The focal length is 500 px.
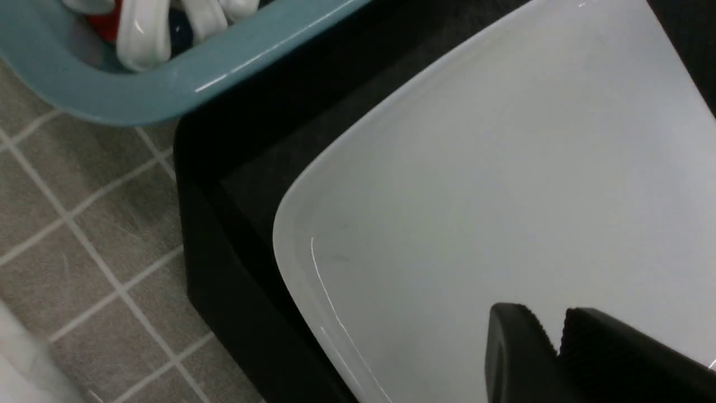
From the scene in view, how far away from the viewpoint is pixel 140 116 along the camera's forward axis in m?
0.140

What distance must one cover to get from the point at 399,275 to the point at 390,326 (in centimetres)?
2.5

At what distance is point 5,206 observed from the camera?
0.208 metres

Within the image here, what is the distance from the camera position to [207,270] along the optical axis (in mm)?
207

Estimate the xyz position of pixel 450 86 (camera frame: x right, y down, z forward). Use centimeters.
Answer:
(4.4, -6.0, 24.8)

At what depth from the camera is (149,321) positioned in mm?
221

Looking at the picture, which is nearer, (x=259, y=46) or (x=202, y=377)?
(x=259, y=46)

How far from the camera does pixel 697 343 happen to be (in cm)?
28.2

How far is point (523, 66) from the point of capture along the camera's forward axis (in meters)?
0.259

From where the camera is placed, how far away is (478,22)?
25.6 cm

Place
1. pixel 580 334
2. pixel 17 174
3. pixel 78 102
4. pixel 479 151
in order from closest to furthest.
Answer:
1. pixel 580 334
2. pixel 78 102
3. pixel 17 174
4. pixel 479 151

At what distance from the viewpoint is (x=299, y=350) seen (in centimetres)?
21.5

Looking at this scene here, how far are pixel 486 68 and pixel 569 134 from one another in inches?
2.26

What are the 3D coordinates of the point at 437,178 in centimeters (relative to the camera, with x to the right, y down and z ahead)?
(3.8, -1.4, 24.8)

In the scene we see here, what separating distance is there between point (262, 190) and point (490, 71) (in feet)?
0.419

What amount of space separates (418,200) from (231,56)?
126 mm

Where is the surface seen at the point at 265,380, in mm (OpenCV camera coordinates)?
(-40, 74, 215)

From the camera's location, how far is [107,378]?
21.7 cm

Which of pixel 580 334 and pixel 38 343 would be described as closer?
pixel 580 334

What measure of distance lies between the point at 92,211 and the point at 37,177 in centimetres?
2.5

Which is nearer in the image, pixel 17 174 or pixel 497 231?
pixel 17 174

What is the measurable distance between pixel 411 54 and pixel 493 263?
11.2 centimetres

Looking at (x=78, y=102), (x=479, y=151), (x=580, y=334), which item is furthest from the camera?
(x=479, y=151)
